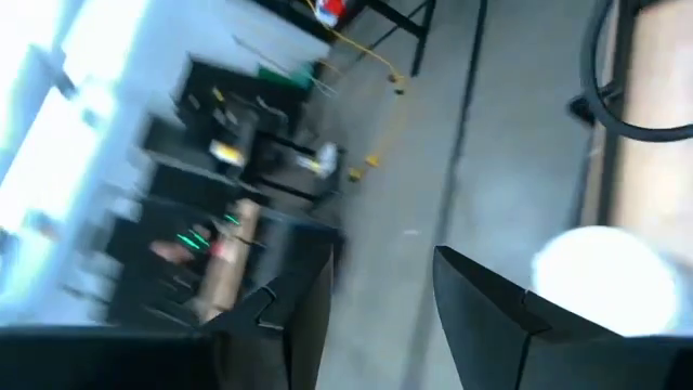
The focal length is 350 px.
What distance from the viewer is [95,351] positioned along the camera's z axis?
3.5 cm

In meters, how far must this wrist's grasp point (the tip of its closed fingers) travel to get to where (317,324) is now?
0.04

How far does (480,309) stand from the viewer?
7.5 cm

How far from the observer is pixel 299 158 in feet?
11.77

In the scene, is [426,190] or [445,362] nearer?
[445,362]

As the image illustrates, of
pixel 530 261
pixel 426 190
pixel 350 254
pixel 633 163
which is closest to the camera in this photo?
pixel 633 163

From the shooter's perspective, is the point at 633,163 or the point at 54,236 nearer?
the point at 633,163

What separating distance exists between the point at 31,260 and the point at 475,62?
4.00 metres

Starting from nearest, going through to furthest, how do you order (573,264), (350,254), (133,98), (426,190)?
1. (573,264)
2. (426,190)
3. (350,254)
4. (133,98)

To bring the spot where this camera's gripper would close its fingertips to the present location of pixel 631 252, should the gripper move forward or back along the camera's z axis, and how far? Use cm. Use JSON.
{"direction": "forward", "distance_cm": 18.4}

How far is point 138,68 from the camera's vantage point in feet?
13.37

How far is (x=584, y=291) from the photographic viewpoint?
12.66 inches

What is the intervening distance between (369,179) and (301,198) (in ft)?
3.18

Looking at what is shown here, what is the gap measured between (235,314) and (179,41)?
16.444ft

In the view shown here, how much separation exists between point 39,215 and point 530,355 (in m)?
4.22

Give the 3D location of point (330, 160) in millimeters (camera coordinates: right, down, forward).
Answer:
(-186, -370, 3453)

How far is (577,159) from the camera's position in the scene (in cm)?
146.5

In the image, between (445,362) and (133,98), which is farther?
(133,98)

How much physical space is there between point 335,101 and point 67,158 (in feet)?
9.34

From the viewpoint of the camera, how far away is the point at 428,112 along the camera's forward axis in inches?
100.31

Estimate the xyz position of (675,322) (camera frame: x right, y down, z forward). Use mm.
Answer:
(268, 102, 286)

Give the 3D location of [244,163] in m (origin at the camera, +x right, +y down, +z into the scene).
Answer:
(-0.885, -0.298, 2.940)

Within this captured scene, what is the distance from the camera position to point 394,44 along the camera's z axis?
3339 mm

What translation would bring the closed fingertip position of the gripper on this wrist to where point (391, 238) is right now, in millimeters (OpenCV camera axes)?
(283, 264, 2357)

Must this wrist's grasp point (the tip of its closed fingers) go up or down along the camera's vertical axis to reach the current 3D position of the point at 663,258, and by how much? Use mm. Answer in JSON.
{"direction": "down", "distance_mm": 32}

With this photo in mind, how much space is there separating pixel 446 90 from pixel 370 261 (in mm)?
1335

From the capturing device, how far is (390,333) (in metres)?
2.16
